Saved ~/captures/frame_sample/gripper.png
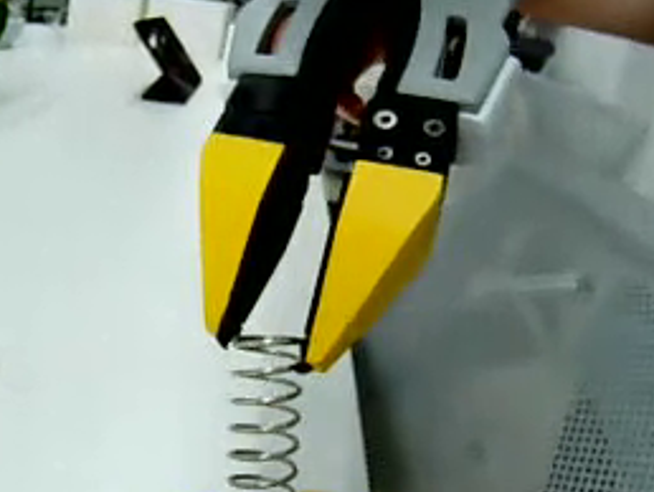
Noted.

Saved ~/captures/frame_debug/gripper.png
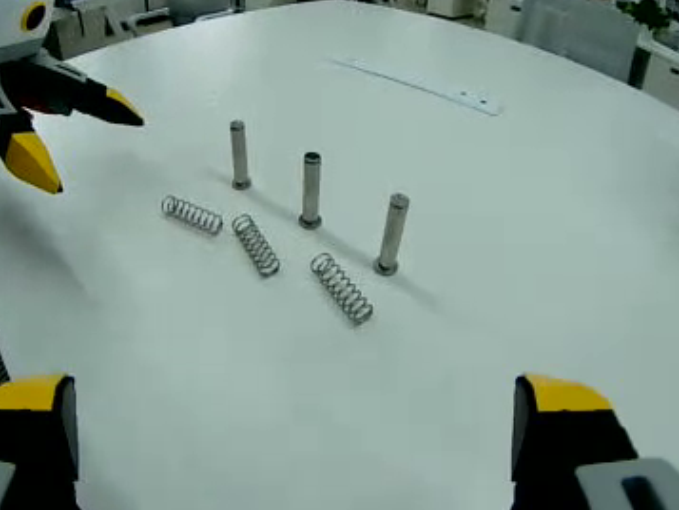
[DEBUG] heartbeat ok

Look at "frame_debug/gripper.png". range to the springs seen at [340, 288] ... 0.253 meters
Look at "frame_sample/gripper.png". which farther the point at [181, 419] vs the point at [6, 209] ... the point at [6, 209]
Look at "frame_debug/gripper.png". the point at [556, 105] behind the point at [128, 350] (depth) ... 0.351 meters
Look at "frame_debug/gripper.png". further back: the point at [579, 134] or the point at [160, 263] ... the point at [579, 134]
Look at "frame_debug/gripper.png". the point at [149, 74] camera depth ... 0.531 meters
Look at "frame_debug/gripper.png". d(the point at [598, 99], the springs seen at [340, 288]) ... 0.702 meters
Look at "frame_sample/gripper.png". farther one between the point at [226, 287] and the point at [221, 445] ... the point at [221, 445]
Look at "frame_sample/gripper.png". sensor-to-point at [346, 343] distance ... 0.114 meters
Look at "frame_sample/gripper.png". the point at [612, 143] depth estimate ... 1.108 meters
